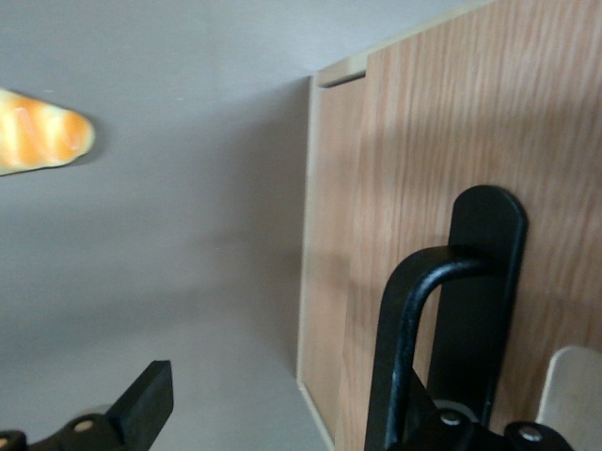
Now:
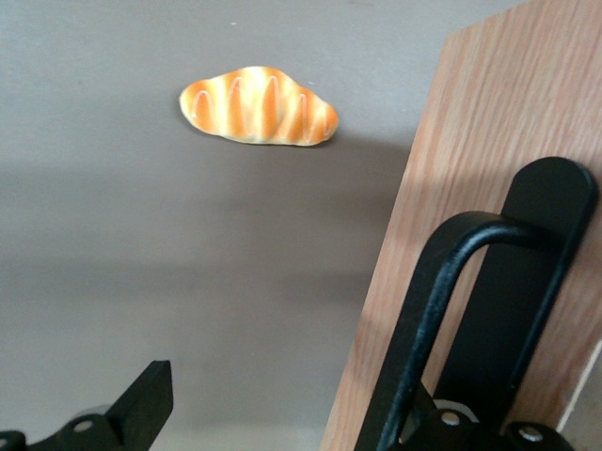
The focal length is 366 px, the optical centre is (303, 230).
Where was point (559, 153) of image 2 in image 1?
moved
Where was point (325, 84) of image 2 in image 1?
[70, 88]
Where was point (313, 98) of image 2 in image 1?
[41, 109]
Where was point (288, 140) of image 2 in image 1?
[25, 164]
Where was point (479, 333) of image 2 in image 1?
moved
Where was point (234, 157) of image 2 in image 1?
out of view
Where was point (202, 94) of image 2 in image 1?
out of view
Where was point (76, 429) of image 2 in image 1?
on the gripper
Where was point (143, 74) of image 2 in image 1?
out of view
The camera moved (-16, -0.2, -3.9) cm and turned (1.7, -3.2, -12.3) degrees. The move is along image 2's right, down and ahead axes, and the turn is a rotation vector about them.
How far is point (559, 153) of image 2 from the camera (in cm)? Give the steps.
In image 1: it moved, so can't triangulate
Estimated depth ≈ 11.8 cm
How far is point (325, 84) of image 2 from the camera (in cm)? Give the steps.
In image 1: (70, 88)
Lens distortion: small
With the camera's turn undone = (70, 88) rotated by (-1.7, 3.2, 12.3) degrees = (133, 62)
Shift in x = 133 - 325 = -192 px
Pixels from centre = 133 - 303 = -170 px
Depth = (focal length × move right - pixels from centre × move ahead) / shift = (366 × (-16) - (-170) × (-3.9)) / (-192) = (-5856 - 663) / (-192) = -6519 / (-192) = 34.0 cm
